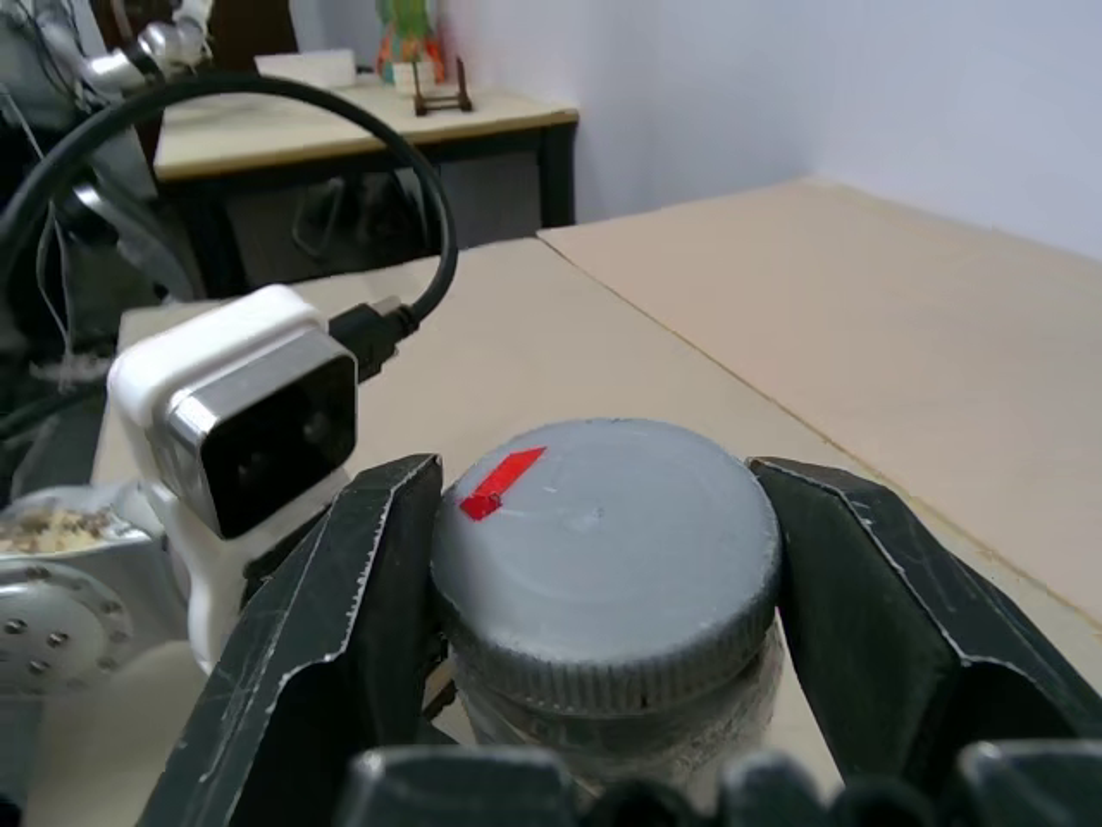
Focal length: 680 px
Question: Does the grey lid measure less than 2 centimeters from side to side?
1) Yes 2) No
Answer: 2

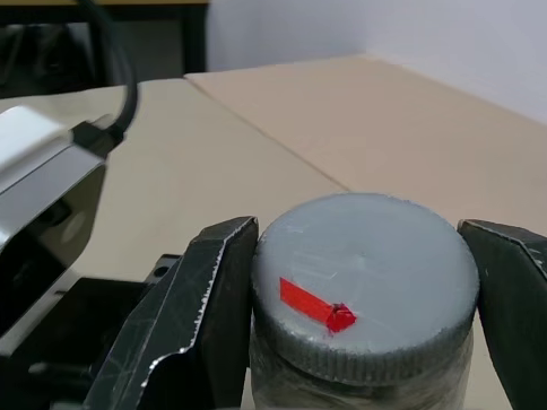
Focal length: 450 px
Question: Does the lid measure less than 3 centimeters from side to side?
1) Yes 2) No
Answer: 2

